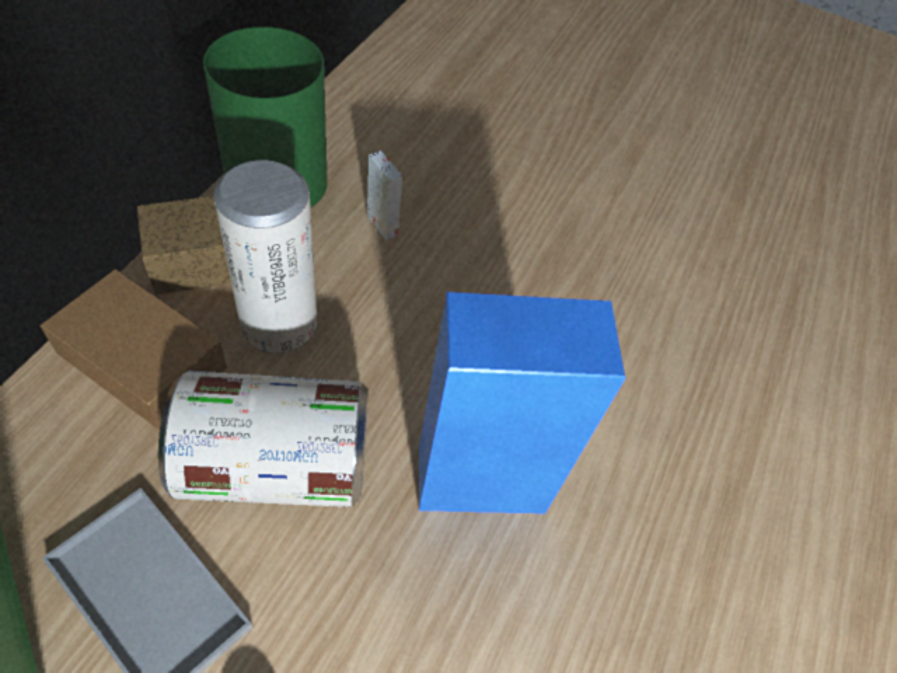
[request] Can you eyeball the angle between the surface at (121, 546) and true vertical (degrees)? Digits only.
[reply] 90
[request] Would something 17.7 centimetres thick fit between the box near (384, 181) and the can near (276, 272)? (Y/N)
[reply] N
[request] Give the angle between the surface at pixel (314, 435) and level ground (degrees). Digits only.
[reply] 21
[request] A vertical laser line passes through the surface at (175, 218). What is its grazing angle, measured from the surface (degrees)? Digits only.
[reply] 90
